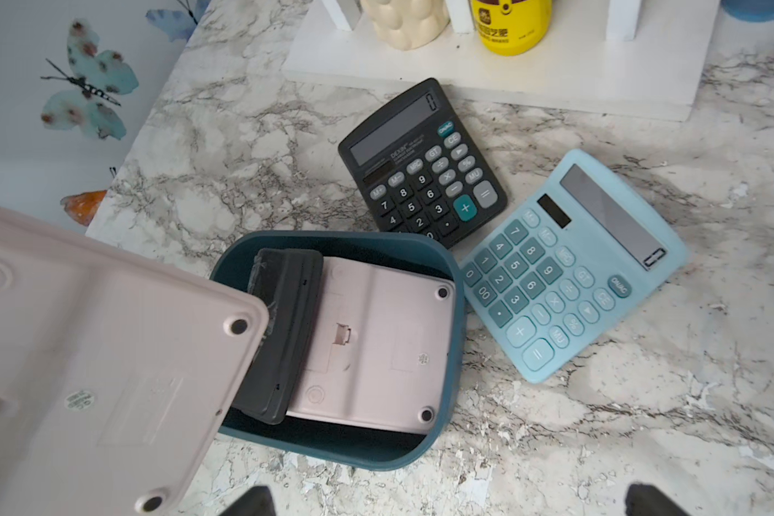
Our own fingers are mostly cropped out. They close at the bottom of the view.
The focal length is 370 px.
Operator: Relative to the gripper's current aim, how far over and up or down is the black calculator located at (425, 179)? A rough figure will do.
Robot: left: 0.02 m, up: 0.03 m
Operator: Robot self-check: advance 0.1 m in gripper direction; still short of the black calculator located at (425, 179)? Write 1 for yes and 0 for no.
Robot: 1
Operator: Does the ray from the fingers go within 0.05 m of the light blue calculator located at (584, 251)? Write 1 for yes and 0 for no.
Robot: 0
Operator: I need to know whether the dark teal storage box located at (367, 448) is less than 0.4 m from the hand's fingertips. Write 1 for yes and 0 for no.
Robot: 1
Operator: Along the approach direction, how far must the gripper still advance to reach the light blue calculator located at (584, 251)? A rough figure will do.
Robot: 0.22 m
